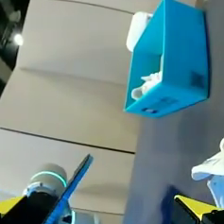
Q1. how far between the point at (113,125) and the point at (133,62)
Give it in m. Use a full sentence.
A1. The segment joining the point at (113,125) and the point at (133,62) has a length of 1.04 meters.

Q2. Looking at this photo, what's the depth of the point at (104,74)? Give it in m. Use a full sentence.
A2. From where the picture was taken, the point at (104,74) is about 2.05 meters away.

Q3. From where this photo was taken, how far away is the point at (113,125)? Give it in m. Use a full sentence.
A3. The distance between the camera and the point at (113,125) comes out to 1.83 meters.

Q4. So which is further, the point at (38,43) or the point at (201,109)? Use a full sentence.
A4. Comparing the point at (38,43) with the point at (201,109), the object at greater depth is the point at (38,43).

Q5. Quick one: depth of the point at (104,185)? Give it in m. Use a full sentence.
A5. The point at (104,185) sits 1.83 meters from the camera.

